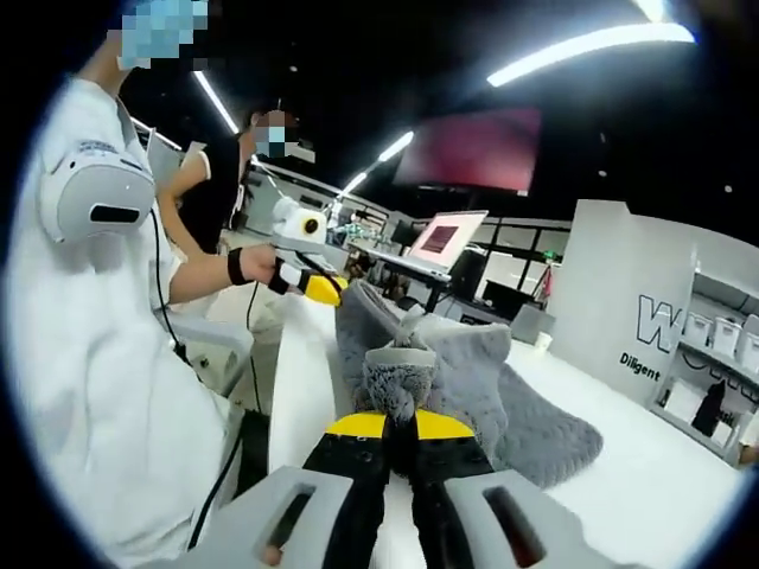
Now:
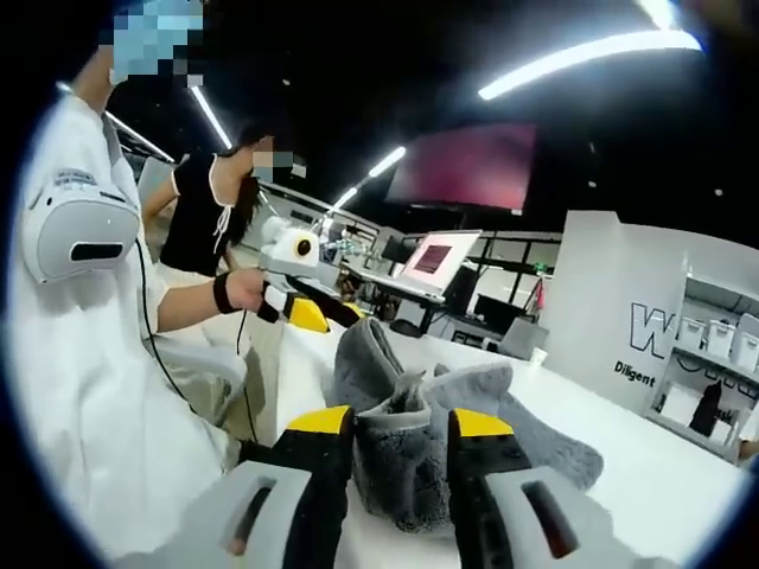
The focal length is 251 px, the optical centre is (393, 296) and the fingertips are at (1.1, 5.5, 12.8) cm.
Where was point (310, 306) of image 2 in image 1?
[324, 282]
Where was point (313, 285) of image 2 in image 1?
[318, 260]
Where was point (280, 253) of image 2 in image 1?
[289, 230]
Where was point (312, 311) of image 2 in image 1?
[326, 287]
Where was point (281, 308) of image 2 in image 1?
[296, 283]
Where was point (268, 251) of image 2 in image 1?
[278, 230]
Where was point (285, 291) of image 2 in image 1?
[299, 268]
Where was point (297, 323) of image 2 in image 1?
[312, 297]
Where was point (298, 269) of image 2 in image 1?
[305, 246]
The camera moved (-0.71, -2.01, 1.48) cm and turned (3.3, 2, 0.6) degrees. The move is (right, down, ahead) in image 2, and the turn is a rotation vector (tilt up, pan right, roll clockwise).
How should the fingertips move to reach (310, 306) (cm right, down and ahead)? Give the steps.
Same point in image 1: (324, 282)
Lens distortion: small
Corrected for the turn = (324, 282) rotated by (-3.3, -2, -0.6) degrees = (315, 297)
Parallax in y = 297 - 306 = -9 px, too small to triangulate
Estimated depth: about 24.3 cm
Right of the camera: about -8.4 cm
Down from the camera: about 1.0 cm
Offset = (right, down, depth) - fingertips = (-8.4, 1.0, 24.3) - (1.1, 5.5, 12.8) = (-9.5, -4.5, 11.5) cm
Between the fingers? no
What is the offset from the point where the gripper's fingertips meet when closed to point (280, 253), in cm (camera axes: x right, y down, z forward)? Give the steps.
Same point in image 1: (289, 230)
Lens distortion: too large to triangulate
Estimated depth: about 29.2 cm
Right of the camera: about -14.3 cm
Down from the camera: about -5.5 cm
Offset = (right, down, depth) - fingertips = (-14.3, -5.5, 29.2) - (1.1, 5.5, 12.8) = (-15.4, -11.0, 16.4) cm
Between the fingers? no
